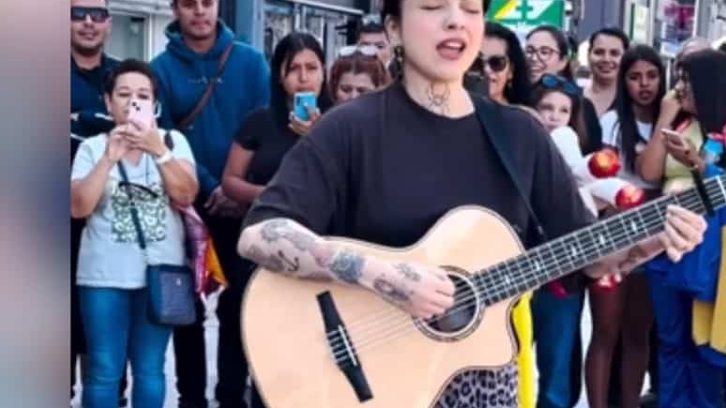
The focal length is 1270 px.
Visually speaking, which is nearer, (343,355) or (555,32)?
(343,355)

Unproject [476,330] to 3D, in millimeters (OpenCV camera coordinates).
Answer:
(221, 245, 2454)

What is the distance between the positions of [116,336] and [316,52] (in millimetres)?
1262

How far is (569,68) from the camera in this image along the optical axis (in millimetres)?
5547

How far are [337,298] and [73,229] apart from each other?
2086 mm

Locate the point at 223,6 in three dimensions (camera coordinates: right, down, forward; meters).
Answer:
(-1.92, -2.73, 17.56)

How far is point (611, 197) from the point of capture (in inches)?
174

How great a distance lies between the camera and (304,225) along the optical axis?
2.41m

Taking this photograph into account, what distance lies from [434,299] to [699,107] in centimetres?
272

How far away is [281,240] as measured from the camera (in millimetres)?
2392

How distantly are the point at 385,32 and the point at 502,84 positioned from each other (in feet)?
5.84

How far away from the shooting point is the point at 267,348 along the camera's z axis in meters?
2.48

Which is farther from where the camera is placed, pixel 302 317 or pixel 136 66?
pixel 136 66

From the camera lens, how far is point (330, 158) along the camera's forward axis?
94.9 inches

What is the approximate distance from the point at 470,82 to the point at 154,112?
5.35ft

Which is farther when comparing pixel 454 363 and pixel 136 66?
pixel 136 66

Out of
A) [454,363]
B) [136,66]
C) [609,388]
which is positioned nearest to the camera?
[454,363]

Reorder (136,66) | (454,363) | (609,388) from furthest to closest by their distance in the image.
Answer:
1. (609,388)
2. (136,66)
3. (454,363)

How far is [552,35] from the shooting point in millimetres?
5571

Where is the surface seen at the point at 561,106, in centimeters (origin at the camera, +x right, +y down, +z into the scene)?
(77, -38, 488)

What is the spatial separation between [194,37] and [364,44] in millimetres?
693

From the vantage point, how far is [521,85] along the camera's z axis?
4.43 metres

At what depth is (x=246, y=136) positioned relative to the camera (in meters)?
4.55
